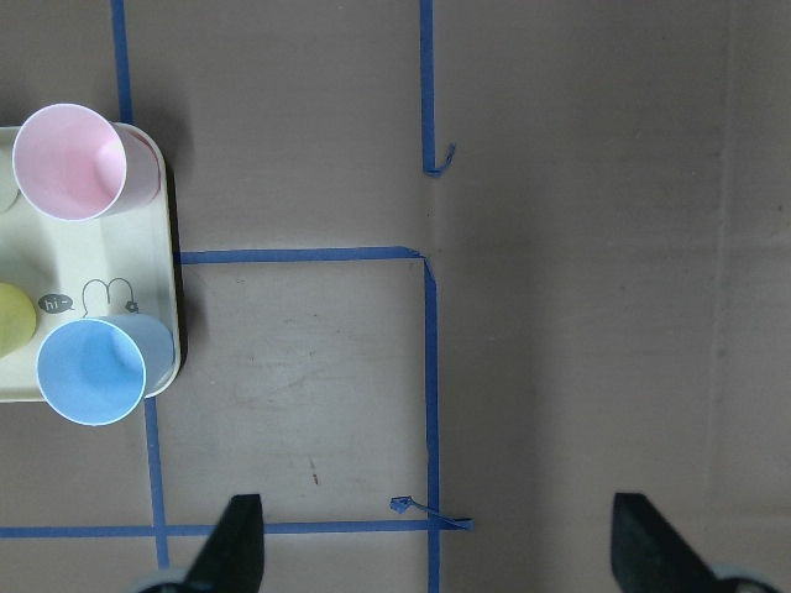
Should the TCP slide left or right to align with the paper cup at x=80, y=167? left
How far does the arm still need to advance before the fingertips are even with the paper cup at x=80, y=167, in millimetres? 301mm
